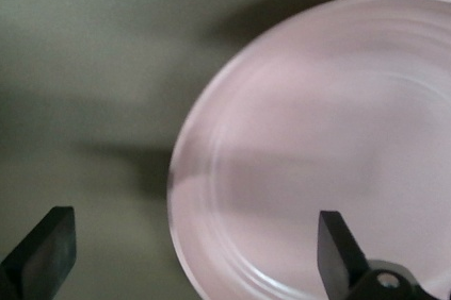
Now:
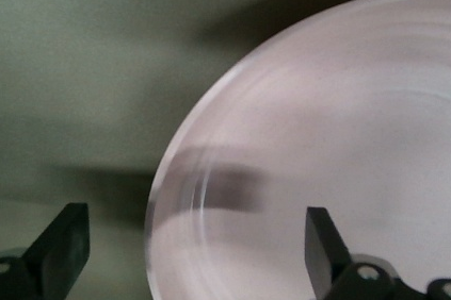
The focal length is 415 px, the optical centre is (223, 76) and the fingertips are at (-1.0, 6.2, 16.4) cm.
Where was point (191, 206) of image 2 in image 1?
[204, 179]
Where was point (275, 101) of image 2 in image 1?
[273, 85]
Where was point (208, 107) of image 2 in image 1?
[214, 93]
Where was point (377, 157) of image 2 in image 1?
[360, 133]
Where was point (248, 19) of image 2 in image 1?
[252, 15]
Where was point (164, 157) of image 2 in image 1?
[179, 137]
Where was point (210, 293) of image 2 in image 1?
[225, 255]
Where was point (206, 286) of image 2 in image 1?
[221, 249]
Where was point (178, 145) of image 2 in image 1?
[190, 126]
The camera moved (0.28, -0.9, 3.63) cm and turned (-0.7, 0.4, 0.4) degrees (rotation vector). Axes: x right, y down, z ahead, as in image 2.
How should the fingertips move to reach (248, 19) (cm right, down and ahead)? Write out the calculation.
Same point in image 1: (252, 15)
Lens distortion: small
Without the rotation = (252, 15) rotated by (0.7, -0.4, -0.4) degrees = (249, 10)
Shift in y = 10 - 19 = -9 px, too small to triangulate
Depth by eye ~ 15.6 cm
Right of the camera = (x - centre x) * depth / focal length = (248 - 223) * 15.6 / 415 = 0.9 cm
Down from the camera = (y - centre y) * depth / focal length = (19 - 76) * 15.6 / 415 = -2.1 cm
From the fingertips = (right, down, depth) - fingertips = (0.9, -2.1, 15.6) - (-1.0, 6.2, 16.4) = (1.9, -8.3, -0.8) cm
Would the fingertips close on that exact spot? no
